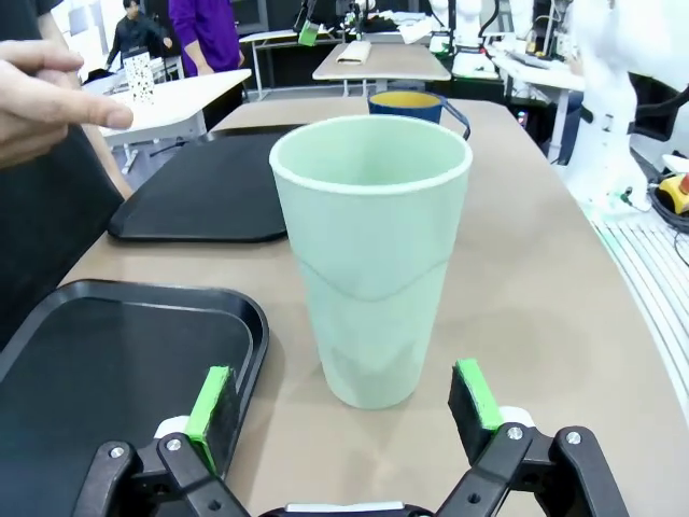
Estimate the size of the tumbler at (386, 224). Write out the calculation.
Physical span ≈ 14.6 cm
Opposite edges: (359, 115), (422, 364)
Apparent span = sqrt((422 - 359)^2 + (364 - 115)^2) = 257 px
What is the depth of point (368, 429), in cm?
22.2
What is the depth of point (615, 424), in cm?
19.9
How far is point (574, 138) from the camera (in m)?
1.756
